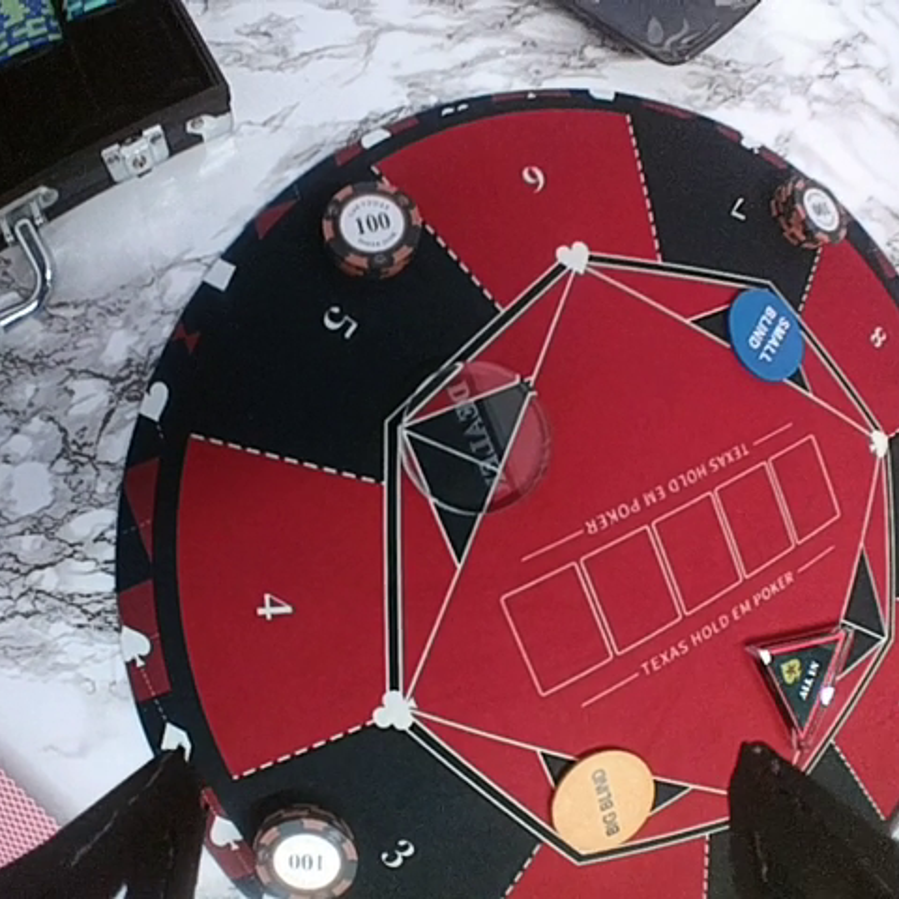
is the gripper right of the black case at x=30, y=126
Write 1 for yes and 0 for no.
1
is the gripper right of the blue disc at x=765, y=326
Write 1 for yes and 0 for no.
0
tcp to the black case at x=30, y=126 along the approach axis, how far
About 18.6 cm along the axis.
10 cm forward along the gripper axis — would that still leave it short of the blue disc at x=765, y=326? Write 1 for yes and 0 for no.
1
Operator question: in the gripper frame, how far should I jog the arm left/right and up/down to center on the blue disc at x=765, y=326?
Move the gripper 15.3 cm right and 2.9 cm up.
